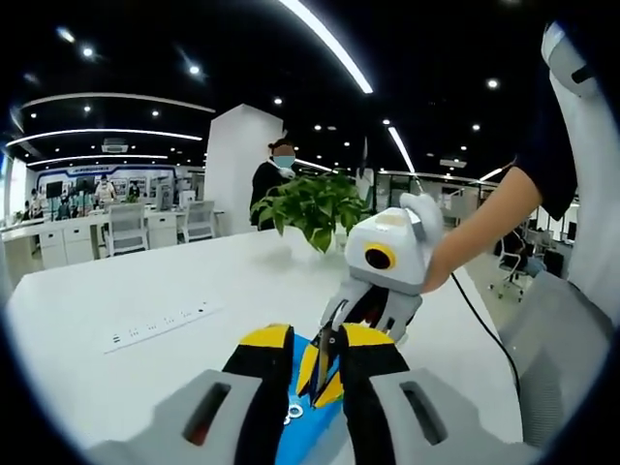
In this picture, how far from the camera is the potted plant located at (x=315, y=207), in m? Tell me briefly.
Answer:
In camera coordinates, the potted plant located at (x=315, y=207) has a depth of 0.648 m.
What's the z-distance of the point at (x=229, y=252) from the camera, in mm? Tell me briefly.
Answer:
The point at (x=229, y=252) lies at roughly 784 mm from the camera.
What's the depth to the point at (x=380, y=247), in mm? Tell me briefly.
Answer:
The point at (x=380, y=247) is at a depth of 150 mm.
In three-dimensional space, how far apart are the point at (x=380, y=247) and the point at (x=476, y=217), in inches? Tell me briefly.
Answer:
The distance from the point at (x=380, y=247) to the point at (x=476, y=217) is 5.9 in.
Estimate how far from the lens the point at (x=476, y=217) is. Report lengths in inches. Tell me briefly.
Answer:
The point at (x=476, y=217) lies at roughly 7.4 in from the camera.
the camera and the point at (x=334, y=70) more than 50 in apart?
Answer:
yes
